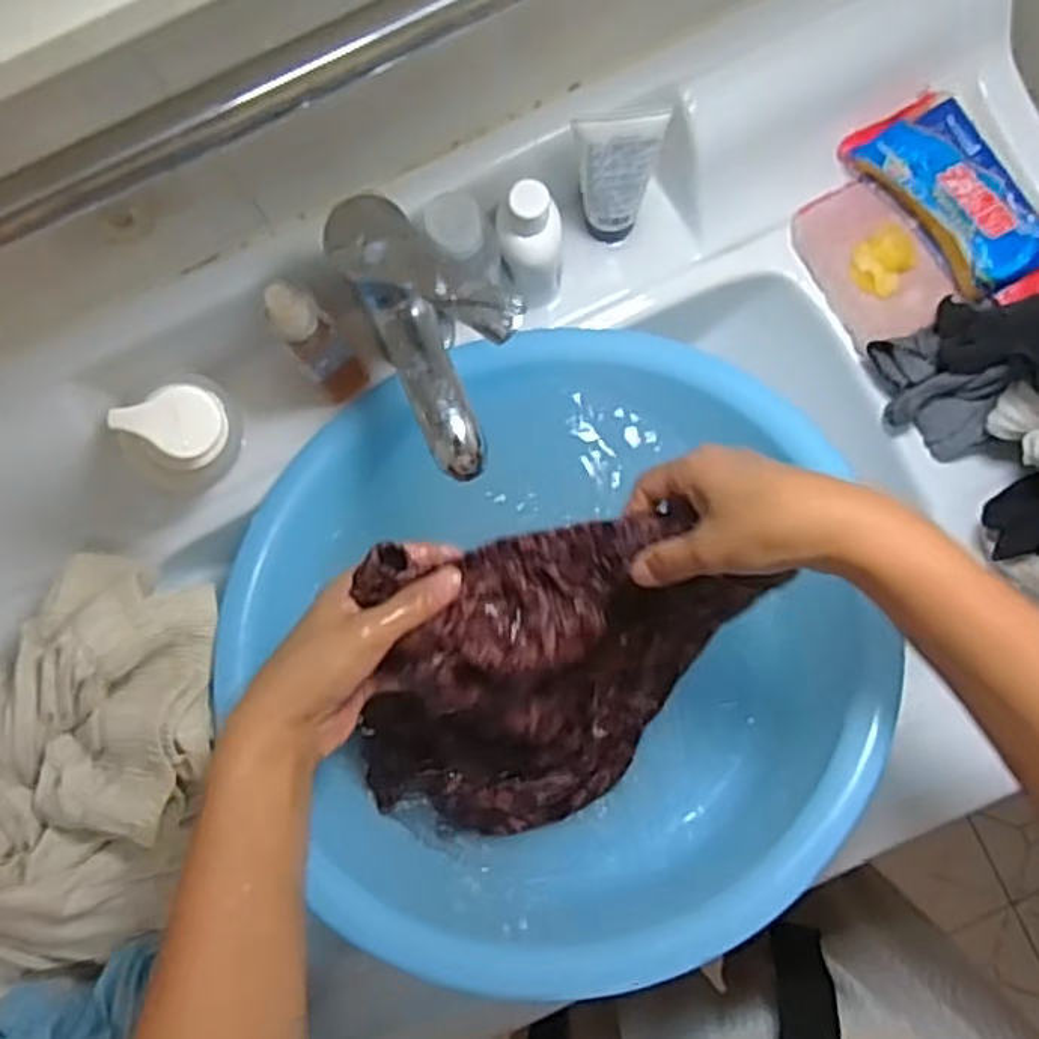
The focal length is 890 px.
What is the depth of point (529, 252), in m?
0.514
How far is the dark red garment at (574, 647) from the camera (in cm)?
50.8
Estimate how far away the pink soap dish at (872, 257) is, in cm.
57.1
